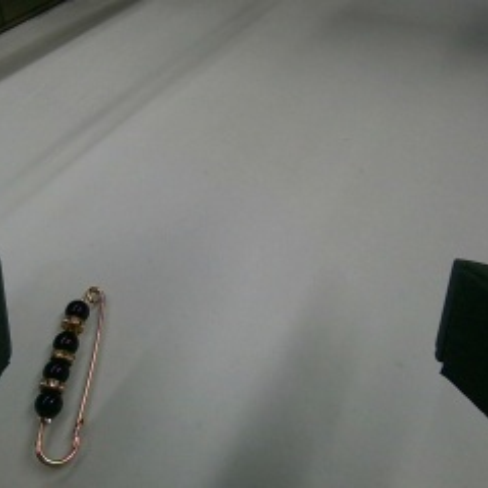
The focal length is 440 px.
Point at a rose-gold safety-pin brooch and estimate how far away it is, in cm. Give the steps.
Position in the image: (55, 373)
Opposite edges: (43, 370), (91, 379)
Apparent size = √((91 - 43)² + (379 - 370)²) = 49 px
Real size ≈ 1.4 cm
Distance = focal length × real size / apparent size = 440 × 1.4 / 49 = 12.6 cm
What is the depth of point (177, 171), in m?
0.191
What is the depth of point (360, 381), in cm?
14.0
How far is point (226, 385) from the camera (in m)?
0.136
